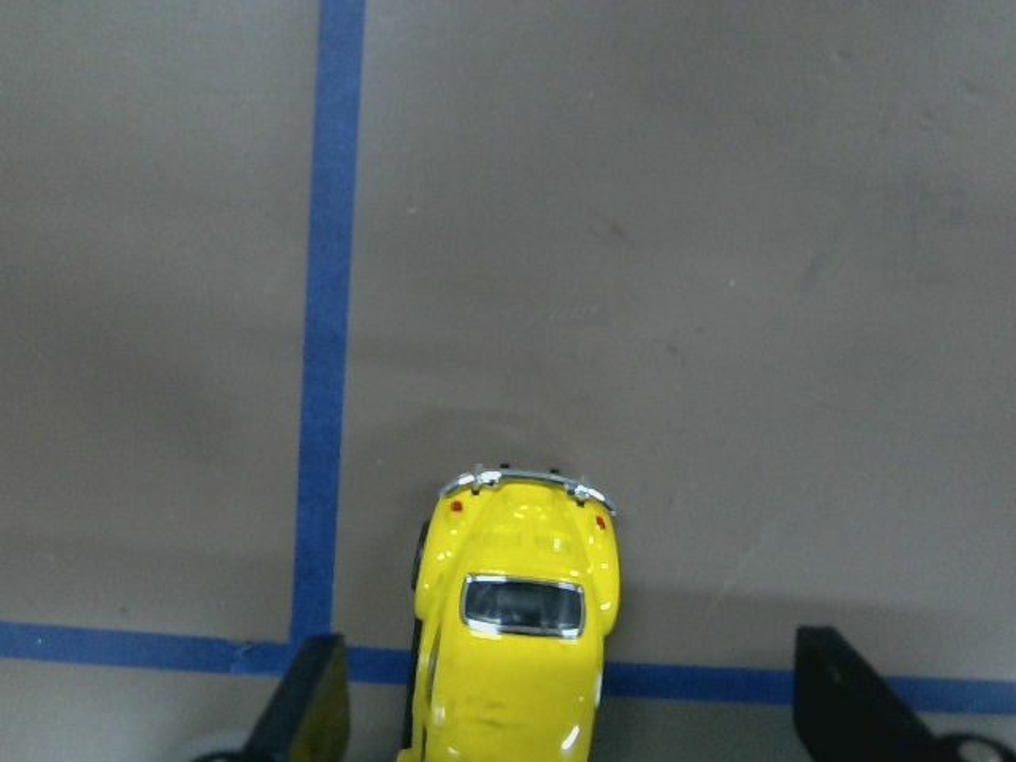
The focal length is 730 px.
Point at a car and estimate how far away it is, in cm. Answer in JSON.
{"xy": [516, 572], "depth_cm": 16.0}
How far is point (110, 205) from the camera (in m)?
0.170
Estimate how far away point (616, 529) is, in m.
0.187
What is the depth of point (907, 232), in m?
0.177
